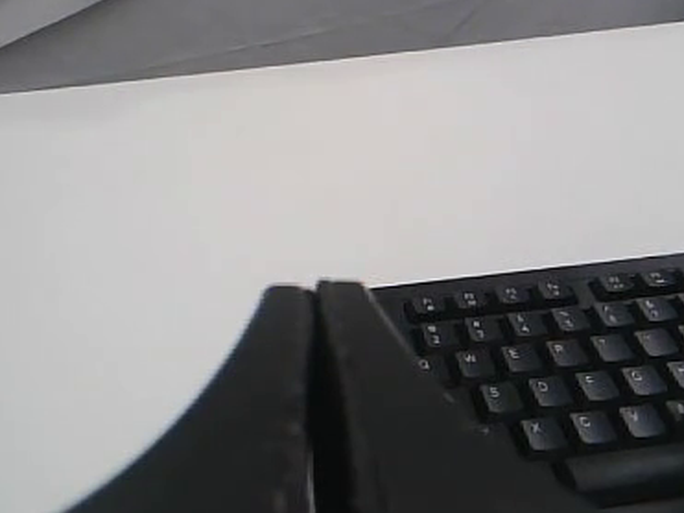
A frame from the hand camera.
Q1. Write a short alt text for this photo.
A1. A dark gripper reaches over a white surface beside a black computer keyboard.

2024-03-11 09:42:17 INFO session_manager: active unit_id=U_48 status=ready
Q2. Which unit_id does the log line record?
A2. The unit_id is U_48.

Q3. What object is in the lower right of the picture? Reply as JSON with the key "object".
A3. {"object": "keyboard"}

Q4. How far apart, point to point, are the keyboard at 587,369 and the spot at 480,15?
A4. 75 cm.

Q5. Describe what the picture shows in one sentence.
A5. A blurry dark gripper in the foreground partly covers a black keyboard lying on a white surface, with a grey area behind it.

